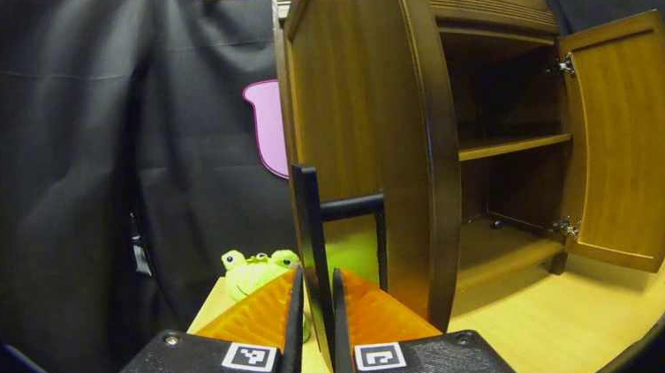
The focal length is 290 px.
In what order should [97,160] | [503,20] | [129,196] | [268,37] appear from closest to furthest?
1. [503,20]
2. [97,160]
3. [129,196]
4. [268,37]

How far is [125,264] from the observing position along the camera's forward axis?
1.634 feet

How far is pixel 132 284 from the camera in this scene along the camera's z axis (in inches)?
20.54

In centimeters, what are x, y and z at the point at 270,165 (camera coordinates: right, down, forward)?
(-16.4, -6.2, 73.5)

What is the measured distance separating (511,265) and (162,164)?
83.9cm

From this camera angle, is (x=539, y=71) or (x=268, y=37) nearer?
(x=539, y=71)

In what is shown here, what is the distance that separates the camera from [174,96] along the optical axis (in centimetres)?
63.8

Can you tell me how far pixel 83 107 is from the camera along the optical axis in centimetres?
35.3

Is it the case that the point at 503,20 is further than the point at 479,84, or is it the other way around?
the point at 479,84

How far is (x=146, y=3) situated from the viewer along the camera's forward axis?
467 millimetres

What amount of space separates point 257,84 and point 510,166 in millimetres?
727

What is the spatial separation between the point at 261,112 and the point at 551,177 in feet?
2.425

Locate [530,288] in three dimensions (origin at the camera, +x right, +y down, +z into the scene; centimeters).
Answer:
(40.9, 26.4, 44.8)

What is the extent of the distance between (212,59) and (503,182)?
35.46 inches

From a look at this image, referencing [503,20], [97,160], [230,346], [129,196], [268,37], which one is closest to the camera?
[230,346]

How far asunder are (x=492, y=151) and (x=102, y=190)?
68.2cm

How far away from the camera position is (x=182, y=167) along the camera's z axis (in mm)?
675

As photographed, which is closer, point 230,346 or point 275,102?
point 230,346

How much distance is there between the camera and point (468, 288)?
0.501m

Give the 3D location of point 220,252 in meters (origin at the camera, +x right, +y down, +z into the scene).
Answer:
(-0.317, 0.228, 0.756)

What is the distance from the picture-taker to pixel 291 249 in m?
0.798

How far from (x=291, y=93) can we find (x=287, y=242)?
1.864 ft

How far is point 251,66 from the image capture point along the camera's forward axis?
66.3 cm
